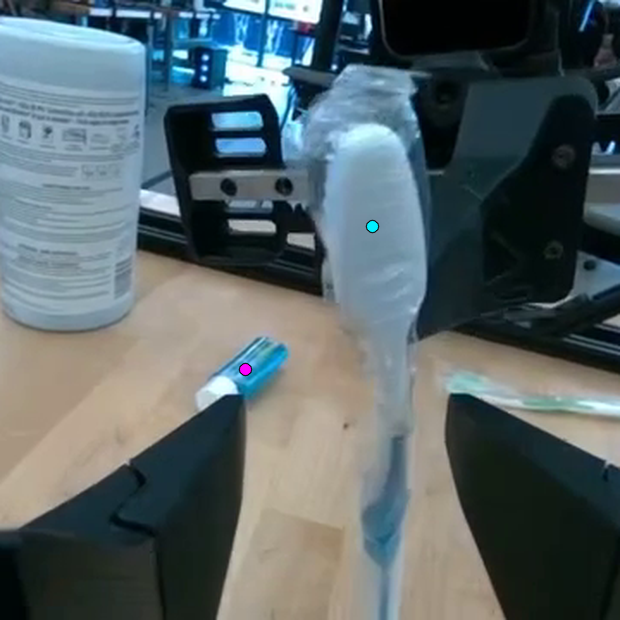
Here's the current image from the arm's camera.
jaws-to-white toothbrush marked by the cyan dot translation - right 0.1 inches, up 1.5 inches and back 0.4 inches
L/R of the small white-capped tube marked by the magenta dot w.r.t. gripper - left
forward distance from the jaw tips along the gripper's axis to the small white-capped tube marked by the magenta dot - 10.5 inches
